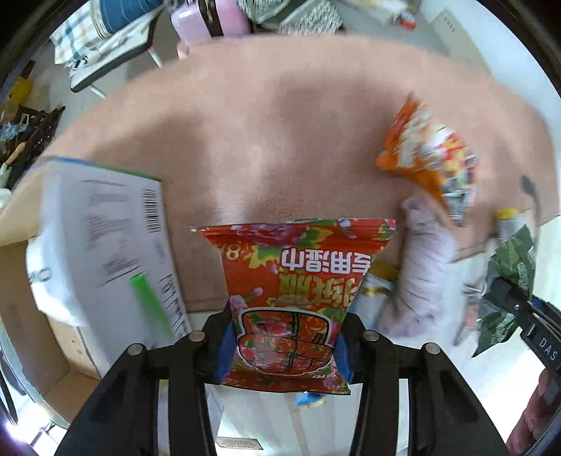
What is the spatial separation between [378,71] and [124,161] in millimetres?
231

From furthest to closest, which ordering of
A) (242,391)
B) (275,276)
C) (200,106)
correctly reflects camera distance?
(242,391)
(200,106)
(275,276)

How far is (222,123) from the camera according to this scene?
138mm

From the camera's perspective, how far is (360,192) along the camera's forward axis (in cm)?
14.6

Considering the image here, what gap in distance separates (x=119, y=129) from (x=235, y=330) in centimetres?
19.2

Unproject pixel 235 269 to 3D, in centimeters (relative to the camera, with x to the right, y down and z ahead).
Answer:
(-1.8, 1.2, 8.1)

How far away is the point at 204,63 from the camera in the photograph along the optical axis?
129 millimetres

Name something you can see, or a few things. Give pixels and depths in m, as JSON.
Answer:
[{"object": "glossy red bag", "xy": [298, 291], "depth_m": 0.080}, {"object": "white printed box", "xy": [105, 239], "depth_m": 0.076}]

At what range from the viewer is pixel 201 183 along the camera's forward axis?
0.471ft

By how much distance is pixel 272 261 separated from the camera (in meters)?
0.08

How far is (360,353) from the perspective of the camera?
7.0 centimetres

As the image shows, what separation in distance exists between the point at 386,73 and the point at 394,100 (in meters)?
0.03

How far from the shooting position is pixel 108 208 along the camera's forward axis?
79 mm

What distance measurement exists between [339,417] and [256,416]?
96 mm

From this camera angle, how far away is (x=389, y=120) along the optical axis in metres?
0.14

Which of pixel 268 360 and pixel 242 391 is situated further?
pixel 242 391

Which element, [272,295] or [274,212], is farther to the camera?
[274,212]

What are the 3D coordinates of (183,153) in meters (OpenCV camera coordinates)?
(-0.073, -0.063, 0.140)
